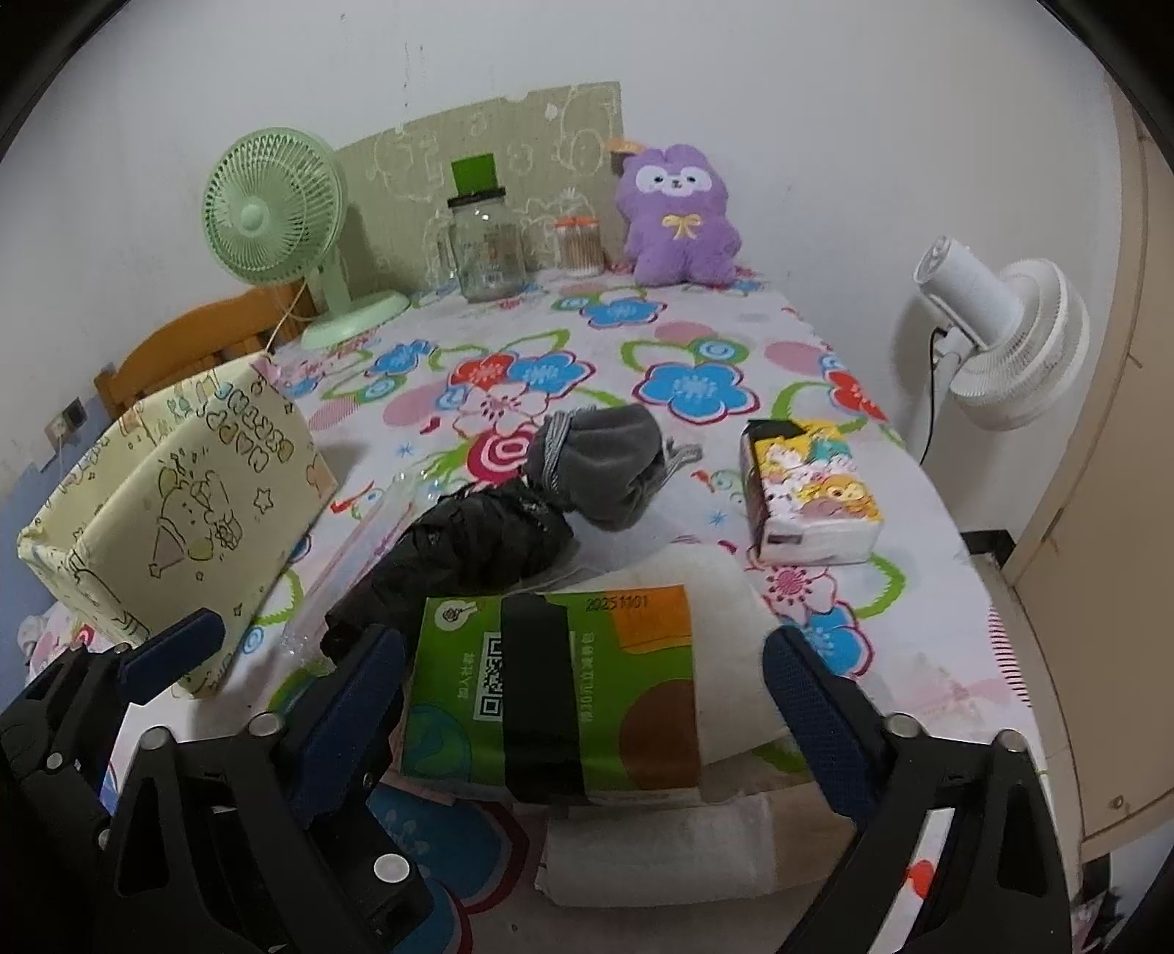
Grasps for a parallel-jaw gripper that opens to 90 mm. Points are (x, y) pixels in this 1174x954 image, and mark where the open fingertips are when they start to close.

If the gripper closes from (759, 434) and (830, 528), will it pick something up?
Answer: No

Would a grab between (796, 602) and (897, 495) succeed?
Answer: No

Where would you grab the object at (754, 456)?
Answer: [[710, 506], [880, 498]]

